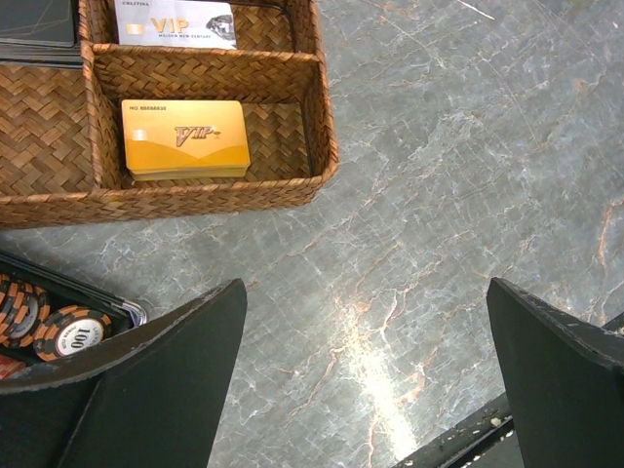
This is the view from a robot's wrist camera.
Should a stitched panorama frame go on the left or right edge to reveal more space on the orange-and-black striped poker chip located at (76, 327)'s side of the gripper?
left
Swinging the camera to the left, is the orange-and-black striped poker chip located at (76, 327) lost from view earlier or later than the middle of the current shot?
later
